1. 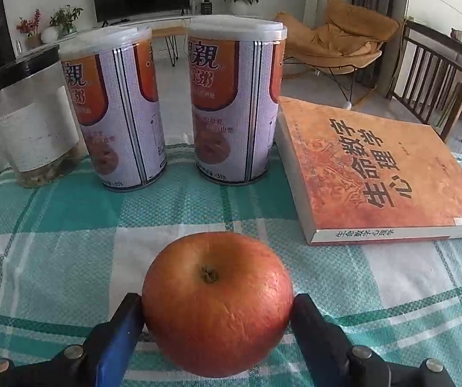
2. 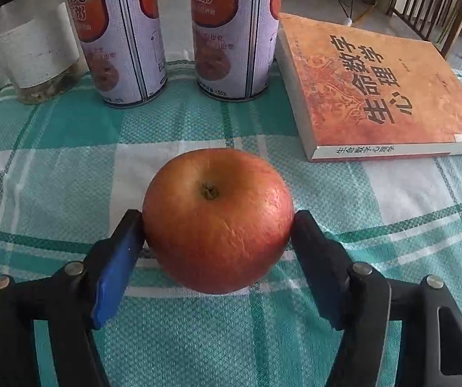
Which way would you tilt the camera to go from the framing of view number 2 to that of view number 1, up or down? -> up
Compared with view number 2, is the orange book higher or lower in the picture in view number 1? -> lower
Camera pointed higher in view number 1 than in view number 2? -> yes
